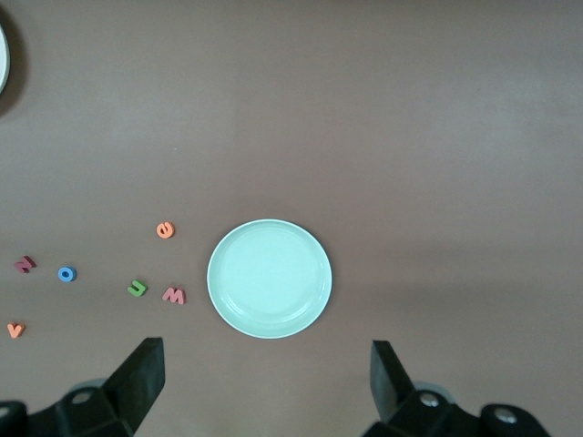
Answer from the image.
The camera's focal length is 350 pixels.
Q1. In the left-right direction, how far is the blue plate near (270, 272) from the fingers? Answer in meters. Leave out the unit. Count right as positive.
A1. -0.024

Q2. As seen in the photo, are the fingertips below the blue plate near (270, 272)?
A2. yes

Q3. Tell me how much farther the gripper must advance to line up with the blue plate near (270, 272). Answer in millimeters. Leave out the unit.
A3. 412

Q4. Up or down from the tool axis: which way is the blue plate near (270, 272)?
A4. down

